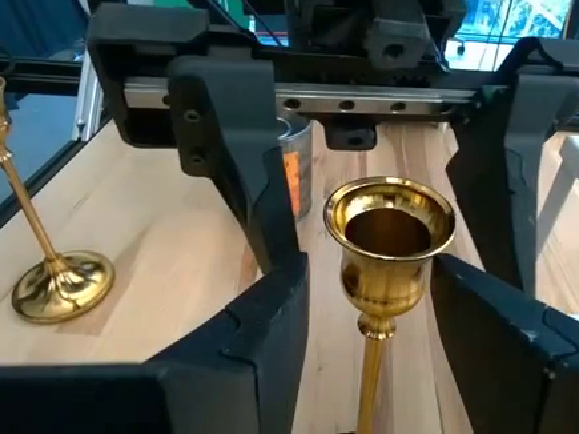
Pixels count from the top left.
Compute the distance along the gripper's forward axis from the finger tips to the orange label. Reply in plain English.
Around 9.6 inches forward.

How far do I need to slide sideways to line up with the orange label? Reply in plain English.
1.8 inches to the left or so.

